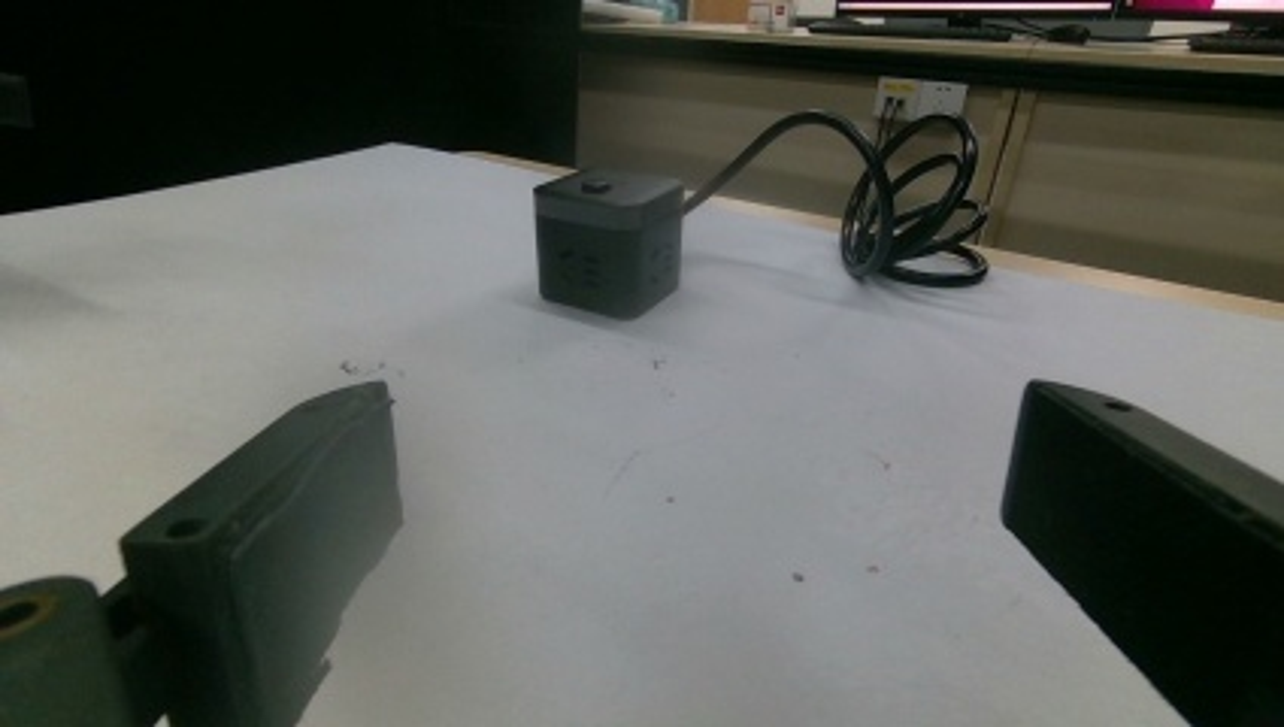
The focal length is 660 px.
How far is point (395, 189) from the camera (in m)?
0.52
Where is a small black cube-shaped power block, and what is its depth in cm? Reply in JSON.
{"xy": [607, 213], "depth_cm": 29.8}
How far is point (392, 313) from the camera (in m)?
0.32
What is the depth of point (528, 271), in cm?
37.3
